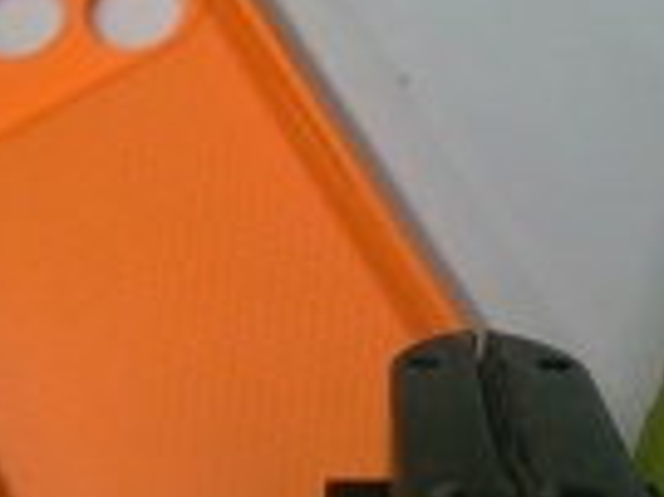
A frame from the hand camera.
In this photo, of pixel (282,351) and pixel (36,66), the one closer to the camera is pixel (282,351).
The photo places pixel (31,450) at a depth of 159 mm.
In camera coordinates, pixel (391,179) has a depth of 172 mm.
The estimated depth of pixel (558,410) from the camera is 86 mm.
